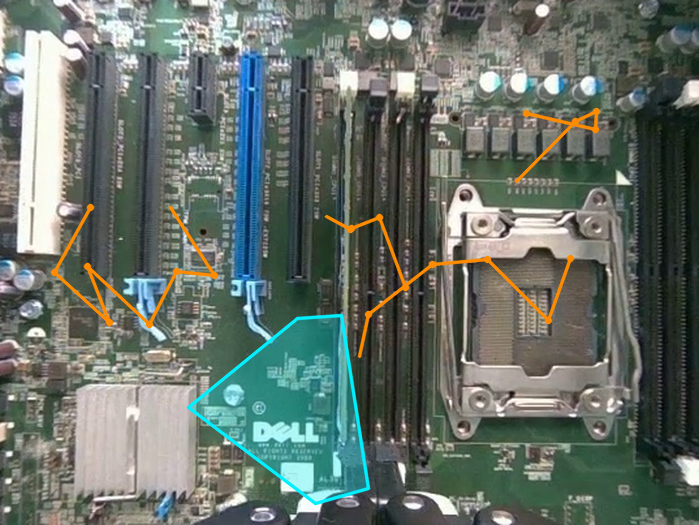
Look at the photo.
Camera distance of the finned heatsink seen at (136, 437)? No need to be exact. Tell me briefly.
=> 20 centimeters, roughly.
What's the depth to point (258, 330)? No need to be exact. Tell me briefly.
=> I'd estimate 20 centimeters.
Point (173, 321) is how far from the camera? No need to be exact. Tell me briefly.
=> Around 21 centimeters.
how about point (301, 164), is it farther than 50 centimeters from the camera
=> no
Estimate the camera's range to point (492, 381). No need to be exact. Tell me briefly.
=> Roughly 21 centimeters from the viewpoint.
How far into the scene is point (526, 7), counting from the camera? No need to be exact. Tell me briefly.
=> 22 centimeters, roughly.
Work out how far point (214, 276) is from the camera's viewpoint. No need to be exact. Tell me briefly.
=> 21 centimeters from the camera.
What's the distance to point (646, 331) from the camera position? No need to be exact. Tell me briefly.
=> 21 centimeters.
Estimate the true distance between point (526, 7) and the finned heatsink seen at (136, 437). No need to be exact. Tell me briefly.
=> Around 24 centimeters, point to point.
